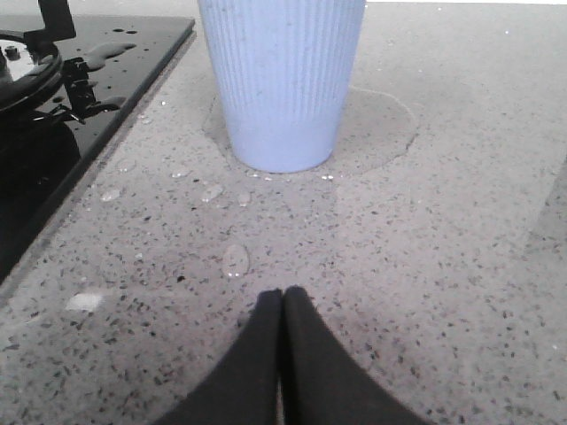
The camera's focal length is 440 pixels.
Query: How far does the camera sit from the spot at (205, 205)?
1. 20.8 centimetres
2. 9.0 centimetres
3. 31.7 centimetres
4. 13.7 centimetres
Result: 1
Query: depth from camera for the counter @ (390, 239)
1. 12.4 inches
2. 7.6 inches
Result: 2
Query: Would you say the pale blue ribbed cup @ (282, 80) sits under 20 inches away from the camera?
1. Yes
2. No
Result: 1
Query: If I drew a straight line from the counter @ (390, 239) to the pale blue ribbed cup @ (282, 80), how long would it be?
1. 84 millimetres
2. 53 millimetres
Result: 1
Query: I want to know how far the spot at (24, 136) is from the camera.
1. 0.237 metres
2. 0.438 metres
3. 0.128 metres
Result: 1
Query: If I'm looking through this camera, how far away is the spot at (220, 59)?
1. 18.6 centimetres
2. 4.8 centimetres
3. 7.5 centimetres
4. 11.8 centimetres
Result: 1
